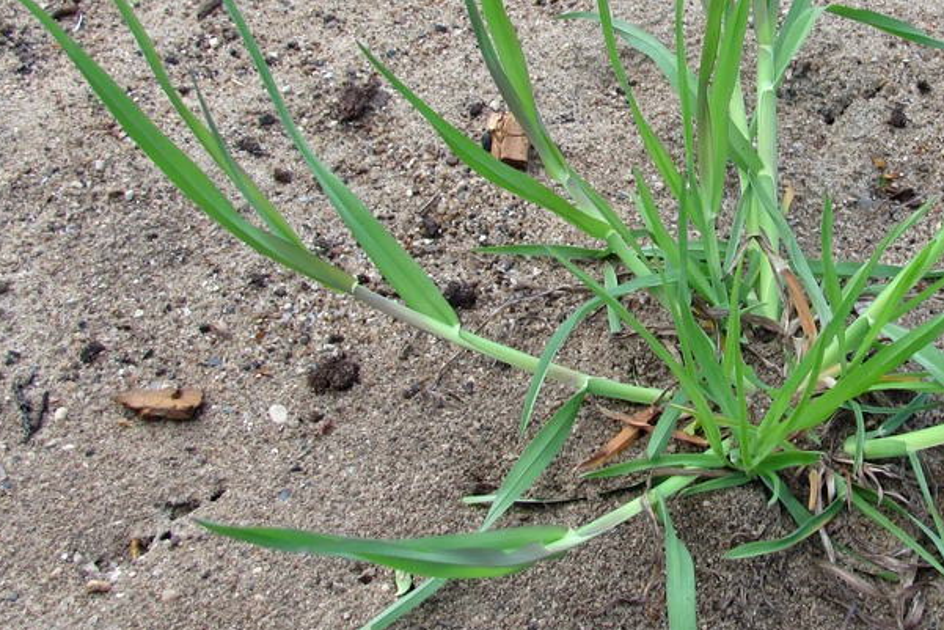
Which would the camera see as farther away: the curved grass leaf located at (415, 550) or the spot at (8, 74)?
The spot at (8, 74)
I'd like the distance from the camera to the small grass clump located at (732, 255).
Roughly 39.7 cm
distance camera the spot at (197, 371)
Roughly 41.2 cm
